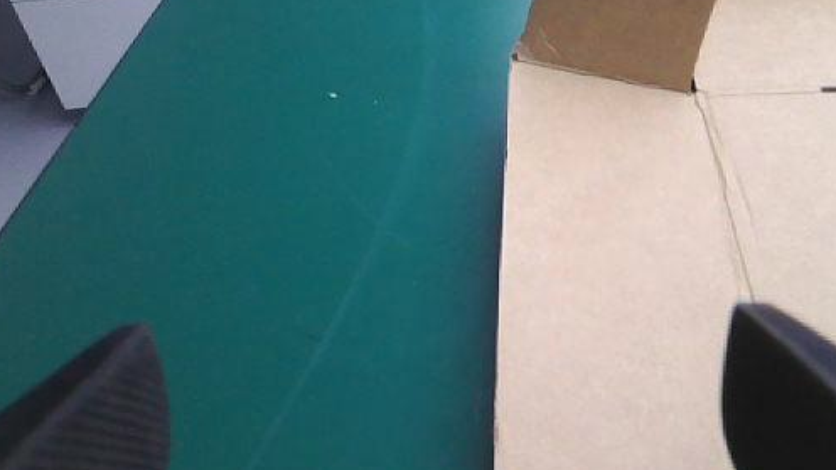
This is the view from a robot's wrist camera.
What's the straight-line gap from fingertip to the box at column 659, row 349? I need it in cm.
22.4 cm
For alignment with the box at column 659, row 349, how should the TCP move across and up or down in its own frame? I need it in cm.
right by 8.7 cm / down by 11.2 cm
